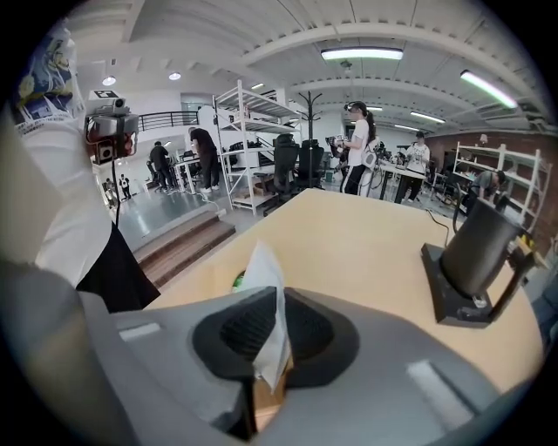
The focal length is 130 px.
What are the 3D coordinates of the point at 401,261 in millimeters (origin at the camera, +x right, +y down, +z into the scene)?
(265, 87, 223)

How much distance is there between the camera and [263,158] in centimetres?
549.0

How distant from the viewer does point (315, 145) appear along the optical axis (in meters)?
1.94

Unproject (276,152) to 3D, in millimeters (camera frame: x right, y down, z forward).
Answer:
(-50, -850, 1494)

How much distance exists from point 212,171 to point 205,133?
791mm

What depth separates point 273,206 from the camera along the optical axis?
212.7cm

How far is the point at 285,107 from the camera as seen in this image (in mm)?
2064

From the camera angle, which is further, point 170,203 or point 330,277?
point 170,203

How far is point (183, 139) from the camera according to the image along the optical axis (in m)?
5.18

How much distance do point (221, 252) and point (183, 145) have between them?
26.464 feet

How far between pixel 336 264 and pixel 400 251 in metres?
0.18

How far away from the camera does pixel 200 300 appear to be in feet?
0.60

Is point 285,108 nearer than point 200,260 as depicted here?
No

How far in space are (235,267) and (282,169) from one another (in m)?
1.66

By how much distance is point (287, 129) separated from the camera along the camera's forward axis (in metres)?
2.40

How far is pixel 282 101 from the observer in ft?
8.62

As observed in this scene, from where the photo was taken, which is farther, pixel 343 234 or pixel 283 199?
pixel 283 199

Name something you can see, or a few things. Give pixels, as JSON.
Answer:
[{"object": "tissue", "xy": [263, 273]}]
